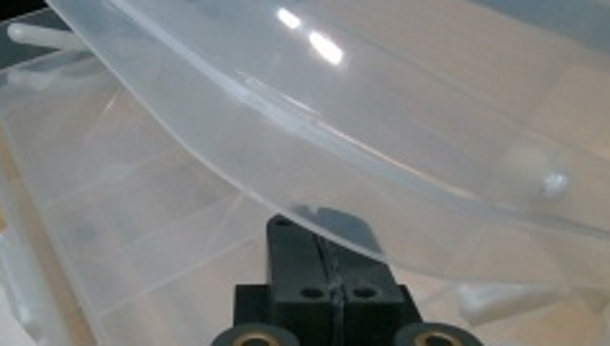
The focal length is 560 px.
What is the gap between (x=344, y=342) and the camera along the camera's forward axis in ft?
0.254

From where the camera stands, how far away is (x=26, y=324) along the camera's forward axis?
0.671ft

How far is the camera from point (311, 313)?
0.077 metres

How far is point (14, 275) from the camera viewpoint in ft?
0.732

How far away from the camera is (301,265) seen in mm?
89

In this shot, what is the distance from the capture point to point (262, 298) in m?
0.089

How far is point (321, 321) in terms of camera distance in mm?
78

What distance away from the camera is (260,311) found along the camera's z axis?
8.6 centimetres
